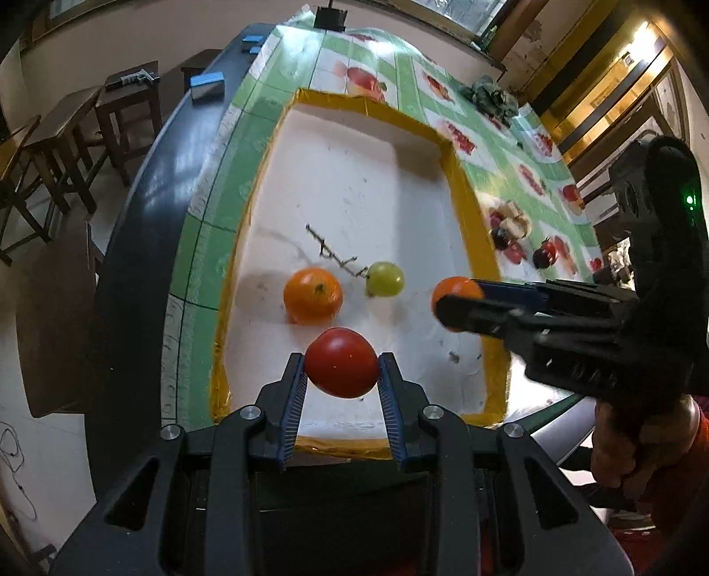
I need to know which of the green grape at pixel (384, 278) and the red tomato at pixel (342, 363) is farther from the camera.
green grape
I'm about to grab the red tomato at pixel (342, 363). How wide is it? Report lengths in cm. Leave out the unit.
3.2
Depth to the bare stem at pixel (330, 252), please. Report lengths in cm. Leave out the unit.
19.9
